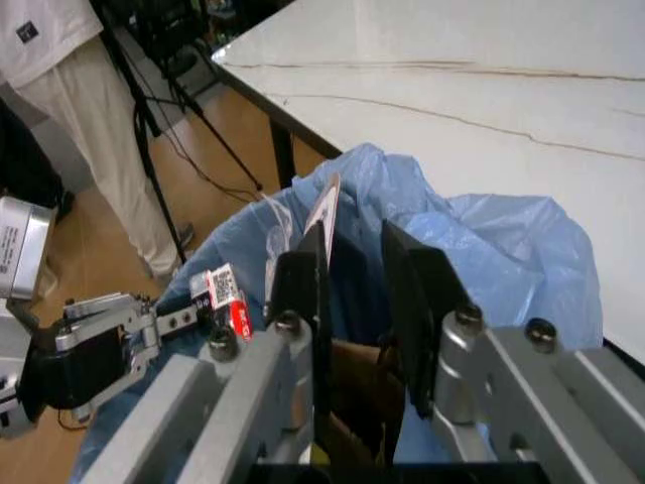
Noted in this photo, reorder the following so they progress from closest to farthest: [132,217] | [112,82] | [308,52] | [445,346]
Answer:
[445,346] < [308,52] < [112,82] < [132,217]

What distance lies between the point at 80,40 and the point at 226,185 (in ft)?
3.37

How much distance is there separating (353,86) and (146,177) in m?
1.13

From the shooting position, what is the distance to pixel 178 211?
1.97m

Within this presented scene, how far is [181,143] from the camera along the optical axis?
2493mm

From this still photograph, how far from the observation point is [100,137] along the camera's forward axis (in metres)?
1.13

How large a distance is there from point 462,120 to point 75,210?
9.262 feet

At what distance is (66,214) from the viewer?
93.44 inches

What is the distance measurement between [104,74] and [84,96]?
0.282 ft

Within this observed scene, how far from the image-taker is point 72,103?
1055 millimetres

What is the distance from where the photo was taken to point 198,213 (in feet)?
6.18

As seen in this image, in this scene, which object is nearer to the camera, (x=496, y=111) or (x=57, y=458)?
(x=496, y=111)

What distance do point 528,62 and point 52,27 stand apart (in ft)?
4.04

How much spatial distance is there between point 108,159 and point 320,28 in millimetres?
946

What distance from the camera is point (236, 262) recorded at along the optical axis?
0.25 m

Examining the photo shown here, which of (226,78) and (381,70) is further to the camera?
(226,78)

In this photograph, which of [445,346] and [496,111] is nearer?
[445,346]

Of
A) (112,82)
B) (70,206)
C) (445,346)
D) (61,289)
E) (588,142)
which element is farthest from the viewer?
(70,206)

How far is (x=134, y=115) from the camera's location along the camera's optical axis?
1234mm

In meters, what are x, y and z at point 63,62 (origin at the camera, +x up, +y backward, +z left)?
(0.428, -0.997, 0.790)

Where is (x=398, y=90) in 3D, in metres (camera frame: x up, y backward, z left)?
(0.153, -0.425, -0.105)

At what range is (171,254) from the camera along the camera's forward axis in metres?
1.47

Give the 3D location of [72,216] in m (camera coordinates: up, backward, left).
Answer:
(0.161, -2.332, 1.786)
